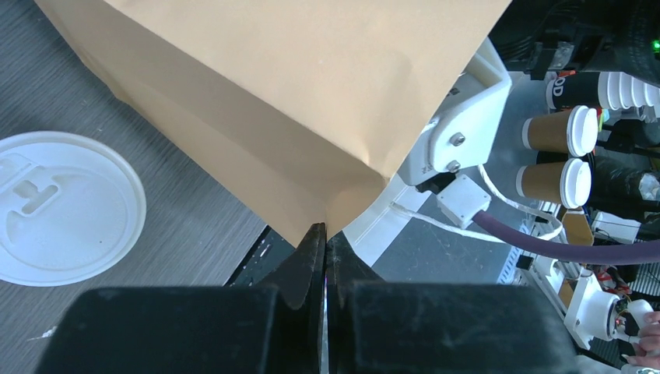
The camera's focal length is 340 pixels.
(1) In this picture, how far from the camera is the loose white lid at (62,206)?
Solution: 7.3 in
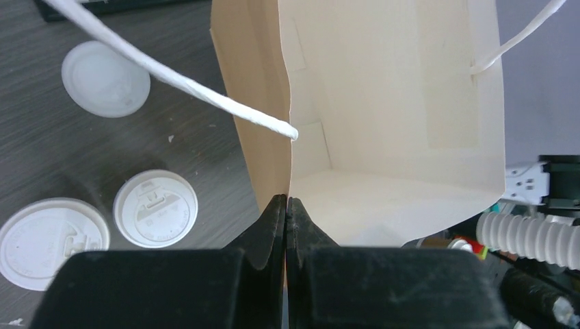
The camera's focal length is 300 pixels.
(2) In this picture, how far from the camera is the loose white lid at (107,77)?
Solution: 14.0 in
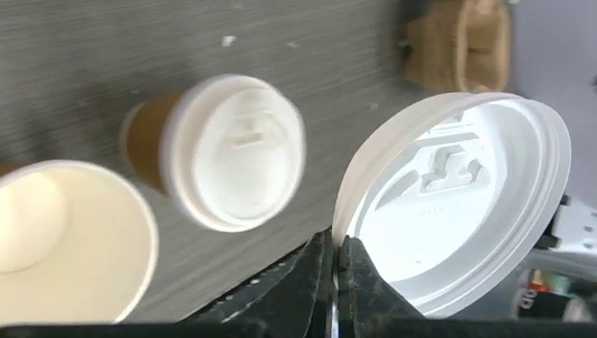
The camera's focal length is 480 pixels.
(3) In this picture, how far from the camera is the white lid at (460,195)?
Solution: 6.8 in
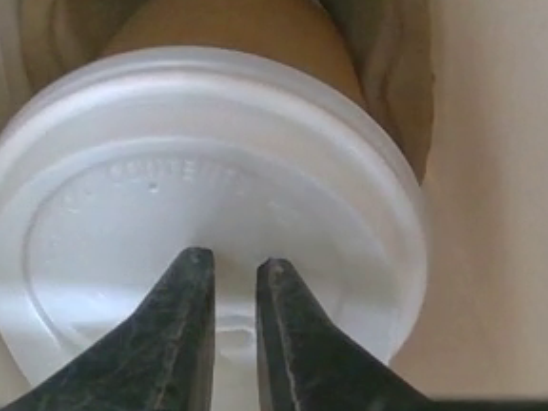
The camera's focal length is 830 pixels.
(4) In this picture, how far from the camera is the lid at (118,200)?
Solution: 6.1 in
